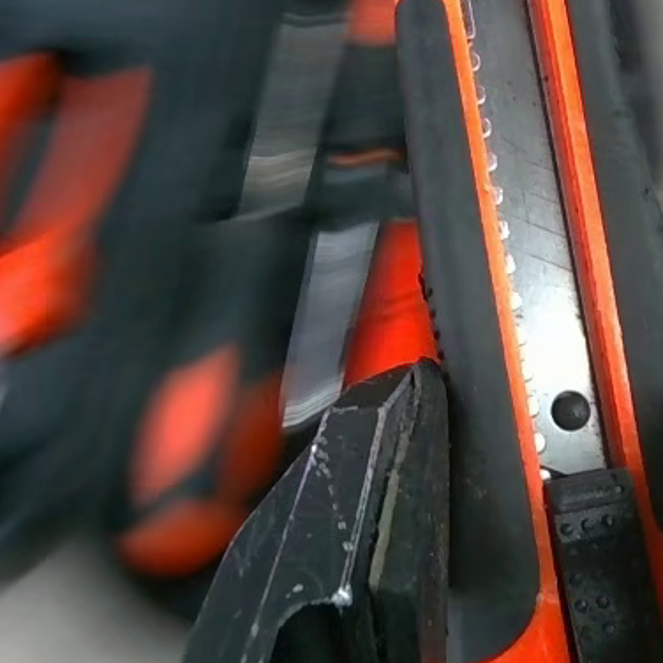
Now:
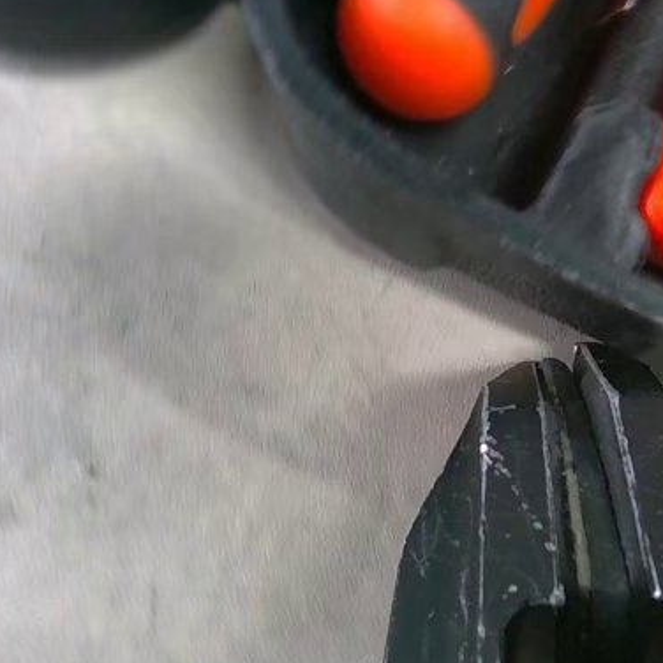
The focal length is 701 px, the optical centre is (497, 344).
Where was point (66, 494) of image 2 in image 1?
out of view
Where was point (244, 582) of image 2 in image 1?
out of view
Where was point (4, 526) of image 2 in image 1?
out of view
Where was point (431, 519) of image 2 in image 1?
on the gripper
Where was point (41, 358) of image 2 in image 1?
out of view
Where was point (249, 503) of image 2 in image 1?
out of view
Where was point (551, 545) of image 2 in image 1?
on the gripper
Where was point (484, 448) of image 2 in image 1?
on the gripper
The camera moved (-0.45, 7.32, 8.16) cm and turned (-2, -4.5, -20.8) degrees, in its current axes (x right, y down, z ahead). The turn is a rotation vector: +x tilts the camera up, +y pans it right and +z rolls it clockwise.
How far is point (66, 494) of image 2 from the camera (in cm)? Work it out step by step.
Match in image 1: out of view, so can't triangulate
Depth ≈ 8.0 cm
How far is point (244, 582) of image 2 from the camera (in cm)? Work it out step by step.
Match in image 1: out of view, so can't triangulate
Depth ≈ 8.1 cm
